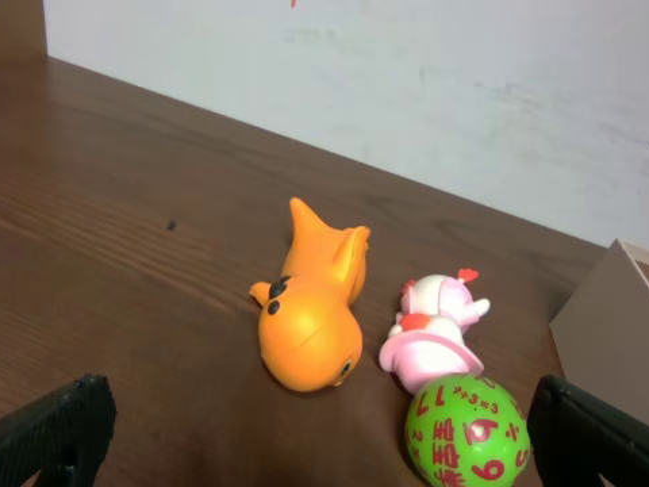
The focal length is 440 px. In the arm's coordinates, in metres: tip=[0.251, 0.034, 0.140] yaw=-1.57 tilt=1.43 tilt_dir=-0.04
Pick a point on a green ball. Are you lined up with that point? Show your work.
Green ball: at (465, 428)
Where the gripper would land, going straight down: below the image
Error right in the image ≈ 0.106 m
Error up in the image ≈ 0.071 m
Image right, in the arm's axes = (cos(yaw), sin(yaw)) = (cos(-1.57), sin(-1.57)) = (0.001, -1.000)
Image up, in the arm's axes = (-sin(yaw), cos(yaw)) = (1.000, 0.001)
Move = error right · image right + error up · image up = 0.106 · (0.001, -1.000) + 0.071 · (1.000, 0.001) = (0.071, -0.106) m
Target = tip + move = (0.251, 0.034) + (0.071, -0.106) = (0.322, -0.072) m
Distance to move = √(0.071² + (-0.106)²) = 0.128 m
Lined up (within 0.02 m)? 0.128 ≥ 0.02, so no
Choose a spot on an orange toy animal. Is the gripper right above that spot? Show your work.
Orange toy animal: at (308, 326)
Where the gripper would land, going straight down: below the image
Error right in the image ≈ 0.023 m
Error up in the image ≈ 0.122 m
Image right, in the arm's axes = (cos(yaw), sin(yaw)) = (cos(-1.57), sin(-1.57)) = (0.001, -1.000)
Image up, in the arm's axes = (-sin(yaw), cos(yaw)) = (1.000, 0.001)
Move = error right · image right + error up · image up = 0.023 · (0.001, -1.000) + 0.122 · (1.000, 0.001) = (0.122, -0.023) m
Target = tip + move = (0.251, 0.034) + (0.122, -0.023) = (0.373, 0.011) m
Distance to move = √(0.122² + (-0.023)²) = 0.124 m
Lined up (within 0.02 m)? 0.124 ≥ 0.02, so no
